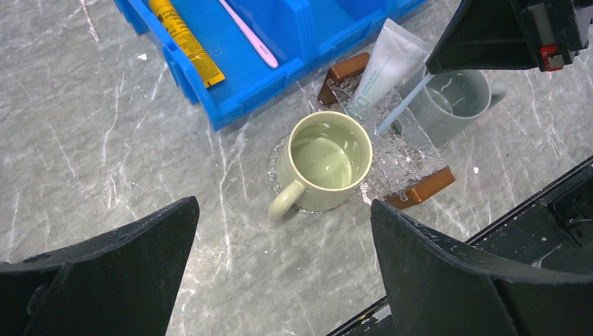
### Range to the blue bin at pixel (280,78)?
A) 204 mm B) 378 mm
B

### What's the length of the vector from the white tube at pixel (387,66) to the pink toothbrush at pixel (248,31)?
A) 417 mm B) 232 mm
B

### which is deeper the white tube at pixel (387,66) or the pink toothbrush at pixel (248,31)
A) the white tube B) the pink toothbrush
B

### Tell me how far into the scene the point at (459,109) sits, measured from the camera.
A) 288 mm B) 425 mm
B

### Say the depth of the point at (410,134).
A) 366 mm B) 586 mm
A

### Tell me the distance from the camera to the point at (583,120).
A) 1195 mm B) 495 mm C) 1857 mm D) 769 mm
B

